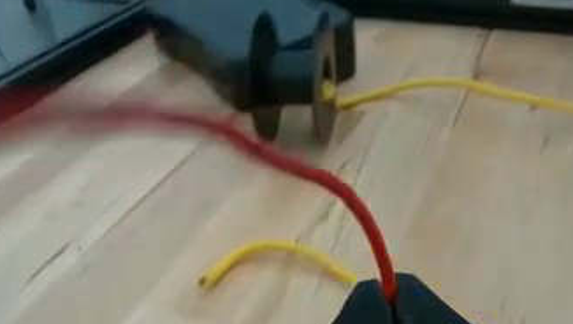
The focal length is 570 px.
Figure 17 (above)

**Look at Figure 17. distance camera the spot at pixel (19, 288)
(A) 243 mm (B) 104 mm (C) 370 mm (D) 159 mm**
(A)

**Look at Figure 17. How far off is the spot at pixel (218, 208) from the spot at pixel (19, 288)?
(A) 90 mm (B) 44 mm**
(A)

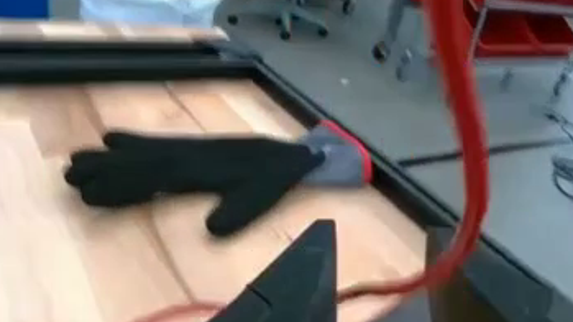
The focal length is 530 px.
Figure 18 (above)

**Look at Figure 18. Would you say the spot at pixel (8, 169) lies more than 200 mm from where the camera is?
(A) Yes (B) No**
(A)

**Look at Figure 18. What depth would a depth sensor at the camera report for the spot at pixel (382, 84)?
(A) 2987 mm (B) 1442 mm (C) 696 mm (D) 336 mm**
(A)

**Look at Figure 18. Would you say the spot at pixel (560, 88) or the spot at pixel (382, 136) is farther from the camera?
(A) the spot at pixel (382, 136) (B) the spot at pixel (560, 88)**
(B)

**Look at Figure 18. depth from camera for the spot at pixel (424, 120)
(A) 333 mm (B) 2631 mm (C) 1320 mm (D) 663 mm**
(B)

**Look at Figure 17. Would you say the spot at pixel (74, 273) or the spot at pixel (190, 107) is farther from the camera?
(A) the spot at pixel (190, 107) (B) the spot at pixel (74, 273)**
(A)

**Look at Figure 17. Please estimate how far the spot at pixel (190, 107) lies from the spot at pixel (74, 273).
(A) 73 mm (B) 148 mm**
(B)

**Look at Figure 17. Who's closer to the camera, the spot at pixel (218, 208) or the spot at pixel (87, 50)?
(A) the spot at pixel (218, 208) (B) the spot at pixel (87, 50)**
(A)

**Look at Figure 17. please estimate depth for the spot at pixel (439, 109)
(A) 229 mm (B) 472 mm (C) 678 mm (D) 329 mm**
(D)

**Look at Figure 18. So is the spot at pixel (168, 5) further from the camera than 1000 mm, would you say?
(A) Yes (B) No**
(A)

